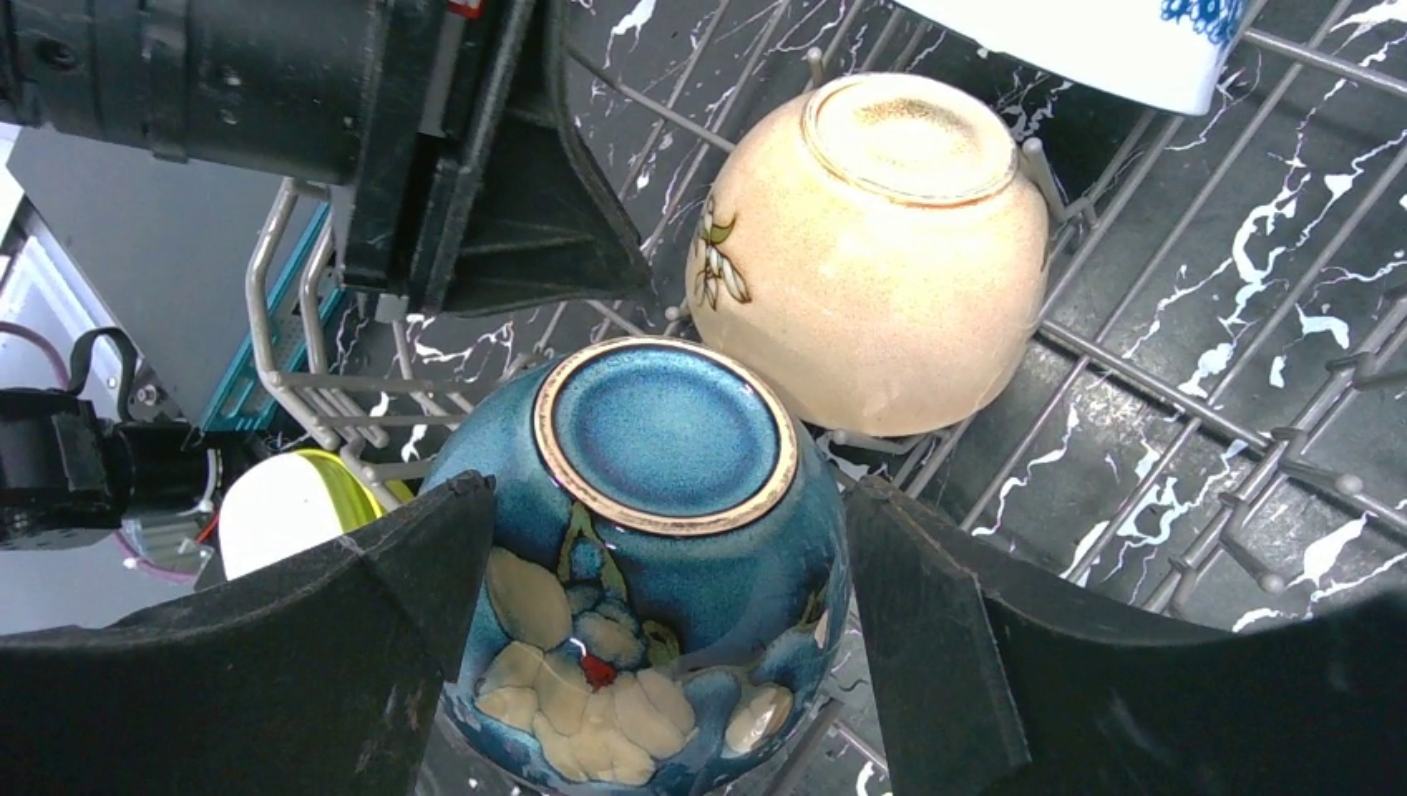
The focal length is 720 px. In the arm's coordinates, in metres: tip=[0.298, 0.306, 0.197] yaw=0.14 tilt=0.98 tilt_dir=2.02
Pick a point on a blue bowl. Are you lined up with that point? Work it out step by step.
Blue bowl: pixel (656, 549)
Spot straight below the gripper: (667, 490)
Offset right in the image ~ 0.000 m
Offset up in the image ~ -0.011 m
Image right, in the arm's axes = (cos(yaw), sin(yaw)) = (cos(0.14), sin(0.14)) = (0.990, 0.140)
Image up, in the arm's axes = (-sin(yaw), cos(yaw)) = (-0.140, 0.990)
Move = offset right * image right + offset up * image up = 0.000 * (0.990, 0.140) + (-0.011) * (-0.140, 0.990) = (0.002, -0.011) m
New position = tip + move = (0.298, 0.306) + (0.002, -0.011) = (0.300, 0.295) m
Distance to move = sqrt(0.002**2 + (-0.011)**2) = 0.011 m
Lined up (within 0.02 m)? 0.011 < 0.02, so yes
